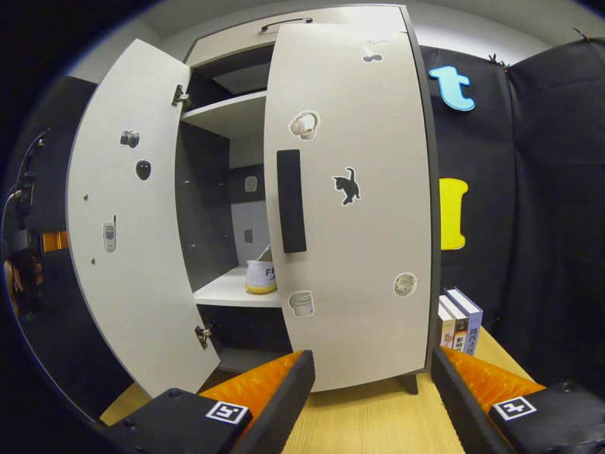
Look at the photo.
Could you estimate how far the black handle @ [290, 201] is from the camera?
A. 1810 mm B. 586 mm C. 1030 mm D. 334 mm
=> D.
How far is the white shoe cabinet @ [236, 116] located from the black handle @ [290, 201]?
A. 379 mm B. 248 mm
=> A.
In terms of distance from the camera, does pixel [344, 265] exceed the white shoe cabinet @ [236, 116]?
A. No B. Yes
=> A.
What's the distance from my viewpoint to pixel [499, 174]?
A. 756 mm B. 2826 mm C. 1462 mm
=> A.
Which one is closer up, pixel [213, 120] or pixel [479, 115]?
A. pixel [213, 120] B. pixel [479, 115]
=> A.
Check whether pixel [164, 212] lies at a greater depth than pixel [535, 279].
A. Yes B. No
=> B.
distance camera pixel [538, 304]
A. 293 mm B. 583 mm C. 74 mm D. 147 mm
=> B.
